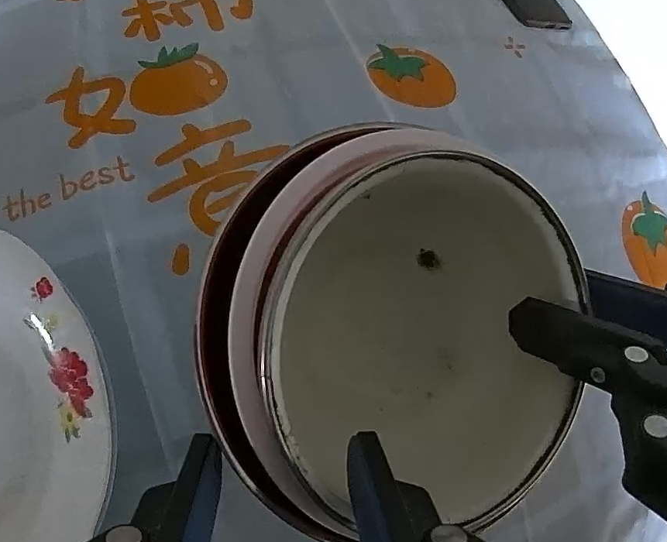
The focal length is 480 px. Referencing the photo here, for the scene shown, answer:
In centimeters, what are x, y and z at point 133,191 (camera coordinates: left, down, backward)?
(10.0, -4.2, -22.5)

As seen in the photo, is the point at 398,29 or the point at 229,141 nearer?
the point at 229,141

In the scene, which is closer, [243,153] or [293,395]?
[293,395]

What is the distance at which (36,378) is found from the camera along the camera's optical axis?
166 millimetres

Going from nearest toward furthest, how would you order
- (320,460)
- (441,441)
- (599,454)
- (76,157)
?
1. (320,460)
2. (441,441)
3. (76,157)
4. (599,454)

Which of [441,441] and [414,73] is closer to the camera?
[441,441]

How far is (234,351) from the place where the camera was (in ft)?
0.335

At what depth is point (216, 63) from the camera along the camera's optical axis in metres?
0.261

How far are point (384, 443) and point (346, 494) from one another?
0.115 ft

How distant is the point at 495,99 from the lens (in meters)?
0.310

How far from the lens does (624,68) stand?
15.31 inches

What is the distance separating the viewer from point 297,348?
146 mm

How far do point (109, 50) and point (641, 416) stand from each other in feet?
1.020

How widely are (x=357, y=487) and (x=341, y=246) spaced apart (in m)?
0.075

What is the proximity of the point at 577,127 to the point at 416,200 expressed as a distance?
0.855 ft

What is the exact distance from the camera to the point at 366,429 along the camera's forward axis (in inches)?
5.88

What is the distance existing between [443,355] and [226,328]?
8.6 cm

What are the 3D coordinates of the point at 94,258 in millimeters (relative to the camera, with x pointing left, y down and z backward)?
(115, -8, -210)

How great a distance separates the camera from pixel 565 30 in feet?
1.229

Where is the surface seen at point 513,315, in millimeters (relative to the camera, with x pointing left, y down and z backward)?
(-59, 13, -148)

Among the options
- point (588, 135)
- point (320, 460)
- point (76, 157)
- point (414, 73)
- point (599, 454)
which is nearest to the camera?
point (320, 460)

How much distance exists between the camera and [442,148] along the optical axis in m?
0.126

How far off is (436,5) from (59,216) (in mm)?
311
